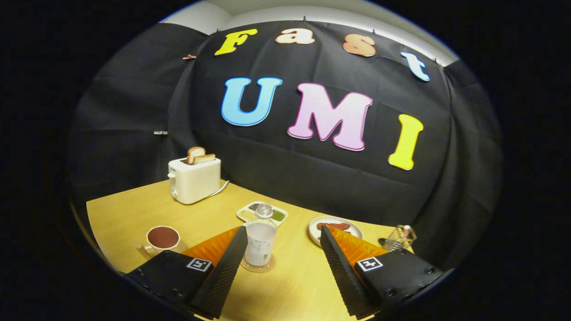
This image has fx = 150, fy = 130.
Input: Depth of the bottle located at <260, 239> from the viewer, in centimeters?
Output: The camera is 22.6 cm from the bottle located at <260, 239>.
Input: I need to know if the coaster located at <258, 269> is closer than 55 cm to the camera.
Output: yep
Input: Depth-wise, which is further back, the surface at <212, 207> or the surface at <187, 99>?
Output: It would be the surface at <187, 99>.
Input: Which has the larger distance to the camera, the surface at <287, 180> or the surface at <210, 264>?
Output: The surface at <287, 180> is deeper.
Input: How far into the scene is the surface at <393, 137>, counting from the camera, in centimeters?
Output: About 53.0 cm.
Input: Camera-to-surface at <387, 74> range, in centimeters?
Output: Depth: 49.1 cm.
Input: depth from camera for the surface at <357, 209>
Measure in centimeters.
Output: 60.2 cm or so.
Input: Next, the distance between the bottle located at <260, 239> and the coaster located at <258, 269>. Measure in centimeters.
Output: Around 12.1 cm.
